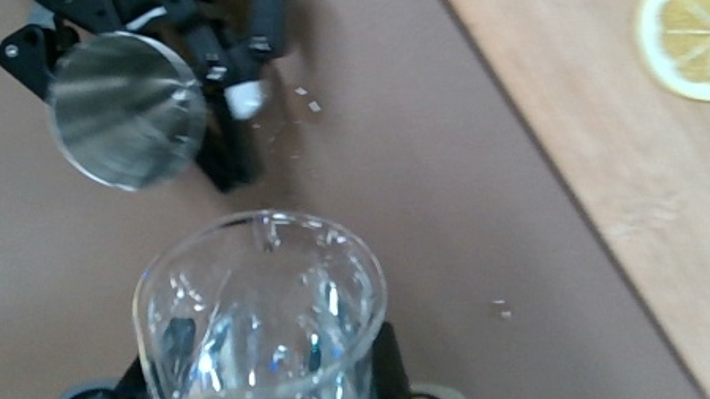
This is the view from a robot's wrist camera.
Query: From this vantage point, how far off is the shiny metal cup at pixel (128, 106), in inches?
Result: 7.9 in
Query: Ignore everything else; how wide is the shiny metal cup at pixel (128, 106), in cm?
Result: 4.8 cm
